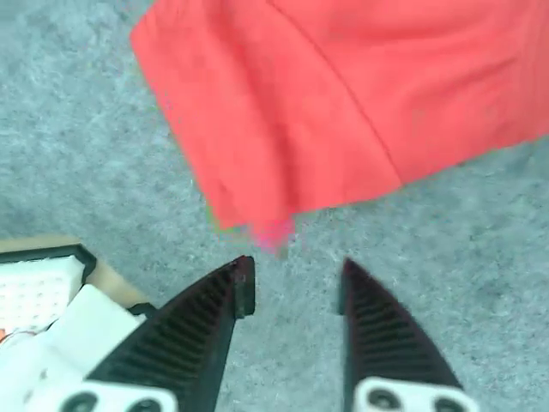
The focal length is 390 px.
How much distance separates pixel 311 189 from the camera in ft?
0.637

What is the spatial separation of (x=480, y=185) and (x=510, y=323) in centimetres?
10.1

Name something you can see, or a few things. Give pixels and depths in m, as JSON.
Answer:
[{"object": "red shirt", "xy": [343, 103], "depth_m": 0.173}]

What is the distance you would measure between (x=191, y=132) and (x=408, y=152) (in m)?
0.102

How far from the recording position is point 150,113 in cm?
18.8

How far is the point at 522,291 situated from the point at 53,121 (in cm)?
27.4

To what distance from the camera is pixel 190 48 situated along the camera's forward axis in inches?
6.66

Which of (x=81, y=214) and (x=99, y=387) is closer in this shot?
(x=99, y=387)

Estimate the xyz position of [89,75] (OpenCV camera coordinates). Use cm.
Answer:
(-9.0, -6.1, 18.0)

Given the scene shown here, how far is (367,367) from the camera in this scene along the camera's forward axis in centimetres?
8.3

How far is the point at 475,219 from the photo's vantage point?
21.0 centimetres

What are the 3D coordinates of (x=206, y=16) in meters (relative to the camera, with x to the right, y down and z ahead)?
(-0.032, -0.079, 0.163)

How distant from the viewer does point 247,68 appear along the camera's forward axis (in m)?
0.172

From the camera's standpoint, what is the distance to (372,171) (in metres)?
0.182

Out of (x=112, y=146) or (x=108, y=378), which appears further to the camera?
(x=112, y=146)

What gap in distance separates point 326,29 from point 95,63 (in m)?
0.105

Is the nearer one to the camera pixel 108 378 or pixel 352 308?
pixel 108 378

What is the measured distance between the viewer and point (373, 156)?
7.01 inches
